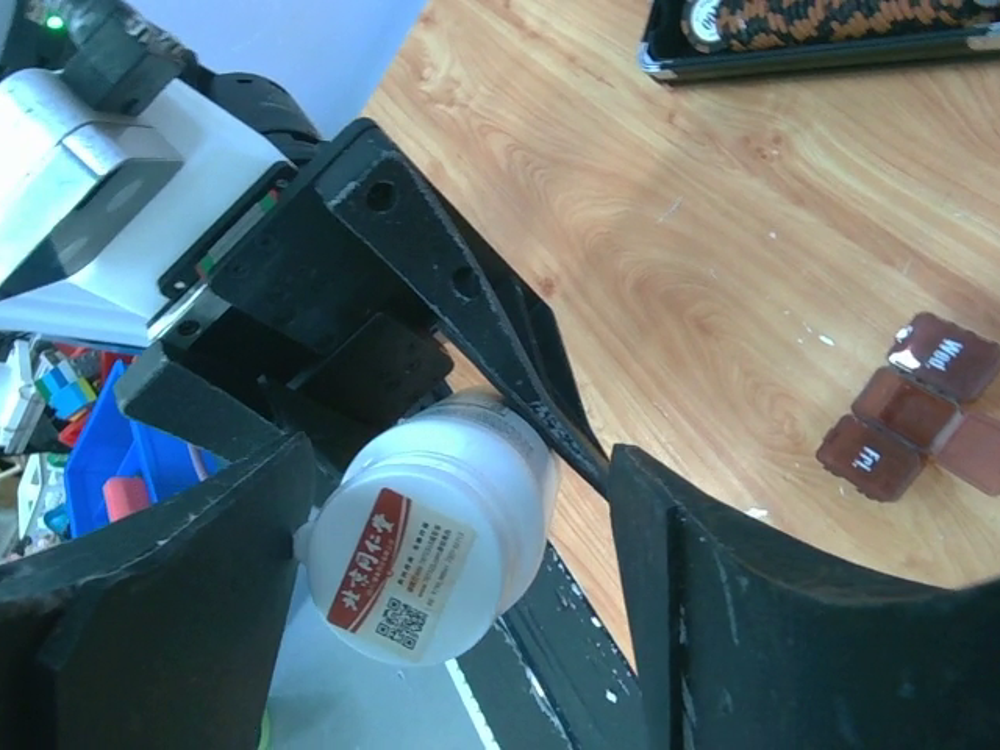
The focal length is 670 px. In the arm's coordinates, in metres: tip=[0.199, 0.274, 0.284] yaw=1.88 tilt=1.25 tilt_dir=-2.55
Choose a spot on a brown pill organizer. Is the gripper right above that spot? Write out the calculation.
Brown pill organizer: pixel (908, 425)
Going straight down, the gripper lands at: (524, 463)
Offset right in the picture ≈ 0.051 m
Offset up in the picture ≈ 0.034 m
Picture right, in the arm's axes = (cos(yaw), sin(yaw)) = (cos(1.88), sin(1.88)) = (-0.304, 0.953)
Picture up, in the arm's axes = (-sin(yaw), cos(yaw)) = (-0.953, -0.304)
Move = offset right × picture right + offset up × picture up = 0.051 × (-0.304, 0.953) + 0.034 × (-0.953, -0.304) = (-0.048, 0.038) m
Target = tip + move = (0.199, 0.274) + (-0.048, 0.038) = (0.151, 0.312) m
Length of the move = √((-0.048)² + 0.038²) = 0.061 m
Lined up (within 0.02 m)? 0.061 ≥ 0.02, so no
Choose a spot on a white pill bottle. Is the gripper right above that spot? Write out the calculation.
White pill bottle: pixel (421, 546)
Going straight down, the gripper lands at: (524, 463)
Offset right in the picture ≈ 0.004 m
Offset up in the picture ≈ -0.021 m
Picture right, in the arm's axes = (cos(yaw), sin(yaw)) = (cos(1.88), sin(1.88)) = (-0.304, 0.953)
Picture up, in the arm's axes = (-sin(yaw), cos(yaw)) = (-0.953, -0.304)
Move = offset right × picture right + offset up × picture up = 0.004 × (-0.304, 0.953) + (-0.021) × (-0.953, -0.304) = (0.019, 0.010) m
Target = tip + move = (0.199, 0.274) + (0.019, 0.010) = (0.218, 0.284) m
Length of the move = √(0.019² + 0.010²) = 0.021 m
Lined up (within 0.02 m)? 0.021 ≥ 0.02, so no
